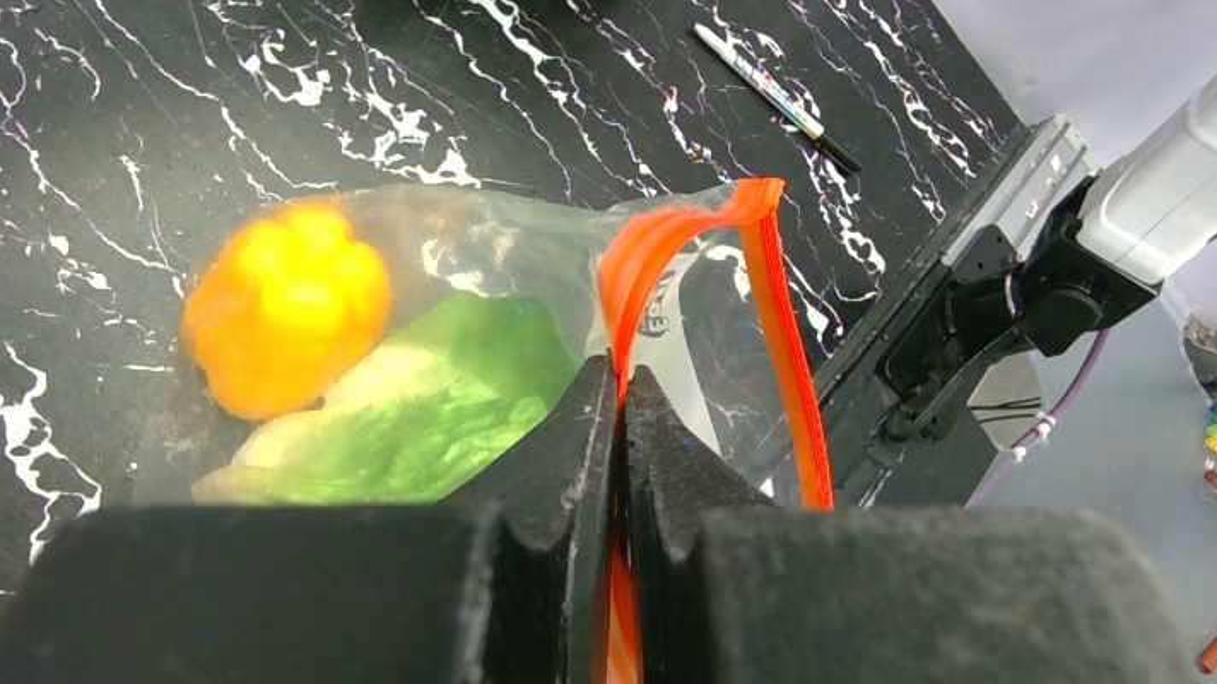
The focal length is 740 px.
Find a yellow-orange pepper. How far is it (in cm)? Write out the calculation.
Position in the image: (288, 308)
Edge pixels: (207, 377), (360, 241)
Size in the image = √((360 - 207)² + (377 - 241)²) = 205 px
Real size ≈ 7.9 cm
Distance from the camera = focal length × real size / size in the image = 740 × 7.9 / 205 = 28.5 cm
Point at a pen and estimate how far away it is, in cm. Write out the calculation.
Position in the image: (751, 72)
Edge pixels: (698, 24), (857, 169)
Size in the image = √((857 - 698)² + (169 - 24)²) = 215 px
Real size ≈ 16.0 cm
Distance from the camera = focal length × real size / size in the image = 740 × 16.0 / 215 = 55.1 cm
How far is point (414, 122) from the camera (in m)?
0.408
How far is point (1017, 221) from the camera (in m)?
0.638
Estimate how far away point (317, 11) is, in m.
0.400
